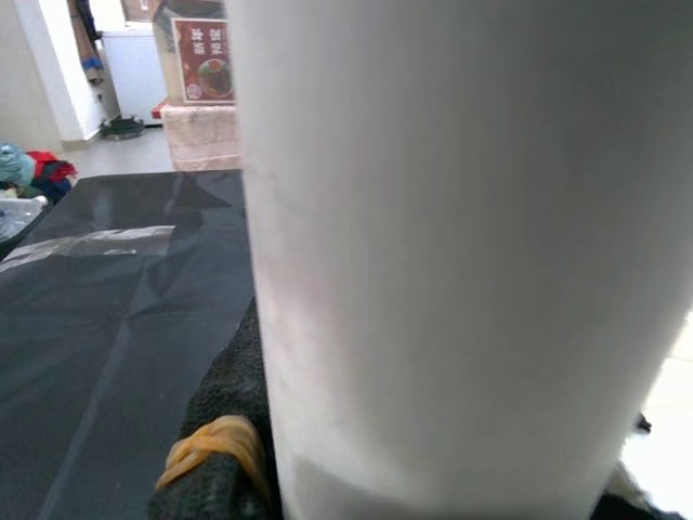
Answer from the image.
**How far from the camera would you say the white leg at (434, 249) is (inches)? Digits only.**
2.1

**how far away is point (357, 354) from the camera in this shot
[inches] Digits only.**
2.5

**Tell me the distance from the viewpoint to point (131, 485). [inches] Digits only.**
9.3

**How far is point (460, 130) located from the white leg at (434, 249) (inches)? Digits only.**
0.6

**What distance separates point (460, 130) from the camera (inches)? Digits only.**
2.0

**What's the depth to point (427, 447) (inches)? Digits only.**
2.7

